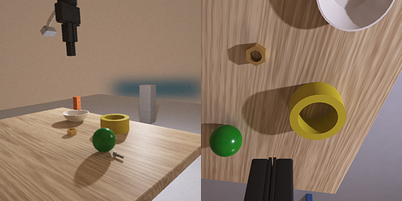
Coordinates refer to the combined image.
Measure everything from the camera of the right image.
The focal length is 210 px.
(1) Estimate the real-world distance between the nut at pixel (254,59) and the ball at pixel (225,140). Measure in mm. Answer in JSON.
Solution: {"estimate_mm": 168}
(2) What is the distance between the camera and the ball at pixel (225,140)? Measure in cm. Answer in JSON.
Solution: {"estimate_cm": 40.8}
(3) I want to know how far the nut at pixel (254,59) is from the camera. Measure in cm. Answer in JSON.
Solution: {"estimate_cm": 37.0}
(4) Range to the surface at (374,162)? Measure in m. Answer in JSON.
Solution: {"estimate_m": 1.558}
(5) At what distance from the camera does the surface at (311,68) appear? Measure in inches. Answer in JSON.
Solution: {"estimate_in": 15.6}
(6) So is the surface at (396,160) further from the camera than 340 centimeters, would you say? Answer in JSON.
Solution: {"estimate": false}
